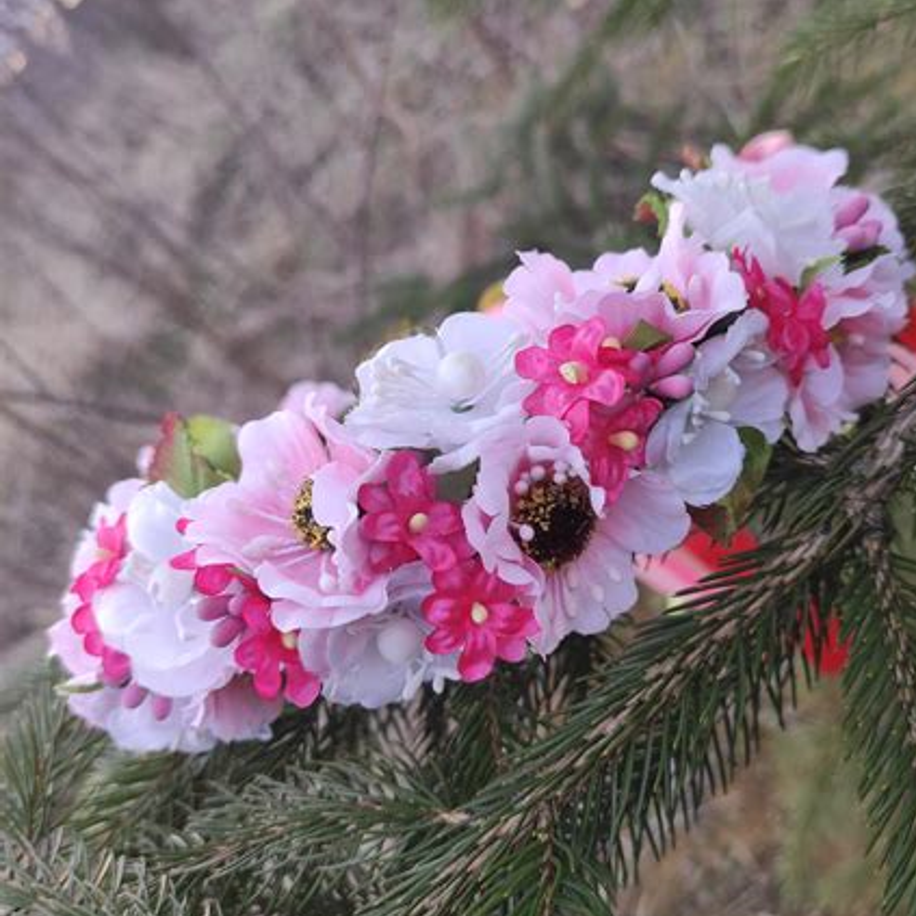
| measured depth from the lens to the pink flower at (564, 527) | 251 mm |
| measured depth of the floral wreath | 243 mm |
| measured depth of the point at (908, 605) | 240 mm |
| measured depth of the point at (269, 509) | 265 mm |
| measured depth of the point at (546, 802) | 235 mm |
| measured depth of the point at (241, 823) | 264 mm |
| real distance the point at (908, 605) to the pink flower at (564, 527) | 62 mm |
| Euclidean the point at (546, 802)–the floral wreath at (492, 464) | 59 mm |
